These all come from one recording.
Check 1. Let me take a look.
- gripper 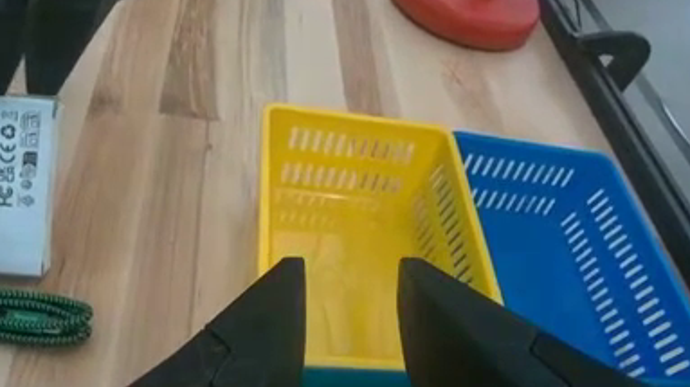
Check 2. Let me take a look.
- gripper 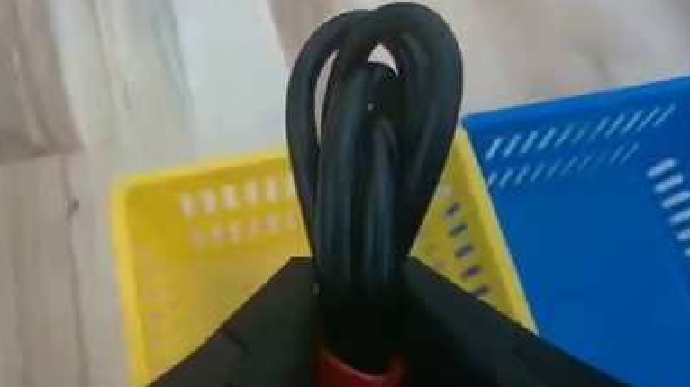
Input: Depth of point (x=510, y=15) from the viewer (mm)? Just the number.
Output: 290
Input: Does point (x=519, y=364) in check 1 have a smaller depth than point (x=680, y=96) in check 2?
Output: yes
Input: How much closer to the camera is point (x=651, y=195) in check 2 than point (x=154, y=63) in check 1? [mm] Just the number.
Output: 145
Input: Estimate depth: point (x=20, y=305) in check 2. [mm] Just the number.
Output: 207
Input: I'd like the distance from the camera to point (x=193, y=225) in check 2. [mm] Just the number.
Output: 199
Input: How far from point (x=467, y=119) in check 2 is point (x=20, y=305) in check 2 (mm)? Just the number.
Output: 173
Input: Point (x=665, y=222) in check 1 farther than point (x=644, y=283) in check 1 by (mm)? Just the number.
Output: 96
